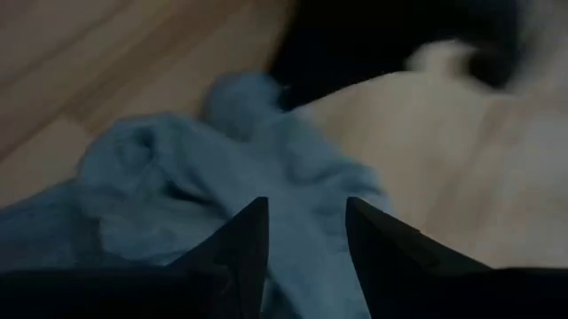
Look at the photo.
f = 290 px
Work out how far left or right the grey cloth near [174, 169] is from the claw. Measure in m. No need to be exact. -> left by 0.08 m
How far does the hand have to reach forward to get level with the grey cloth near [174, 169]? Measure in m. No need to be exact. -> 0.06 m
